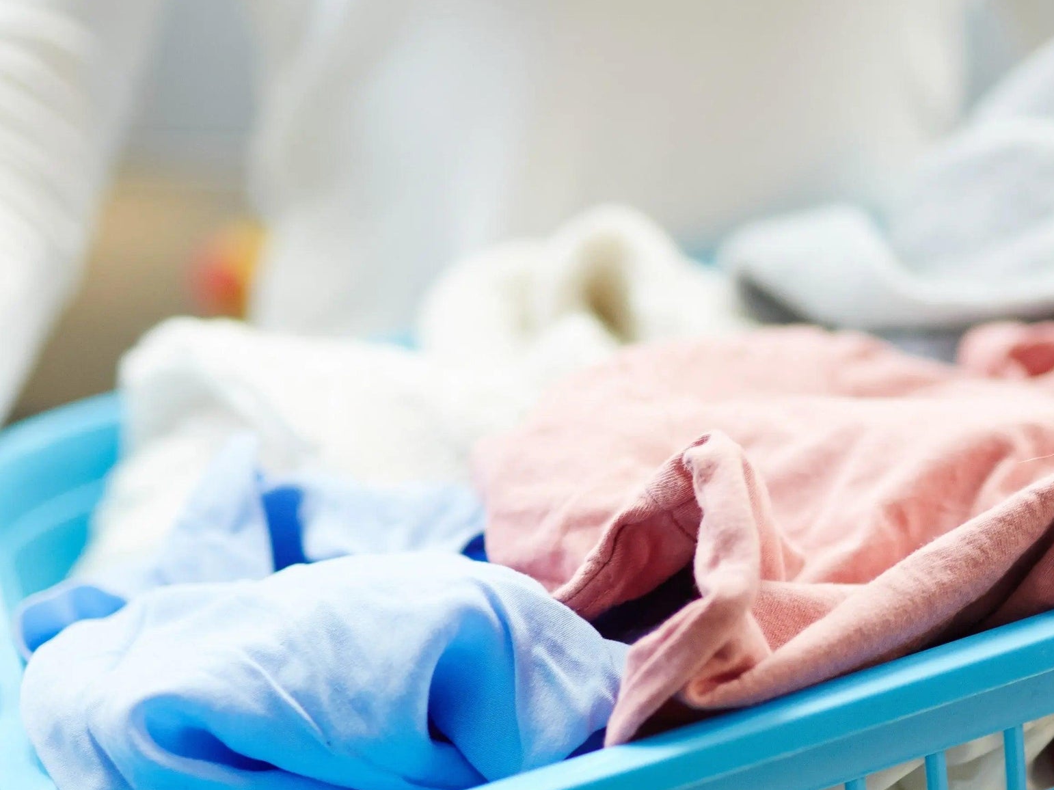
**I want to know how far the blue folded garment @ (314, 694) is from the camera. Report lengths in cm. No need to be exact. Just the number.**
58

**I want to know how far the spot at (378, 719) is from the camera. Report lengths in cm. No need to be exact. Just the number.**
58

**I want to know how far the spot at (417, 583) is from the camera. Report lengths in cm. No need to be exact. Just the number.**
60

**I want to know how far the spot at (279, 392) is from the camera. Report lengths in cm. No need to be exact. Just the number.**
78

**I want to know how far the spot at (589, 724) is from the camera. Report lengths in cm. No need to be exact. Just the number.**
60

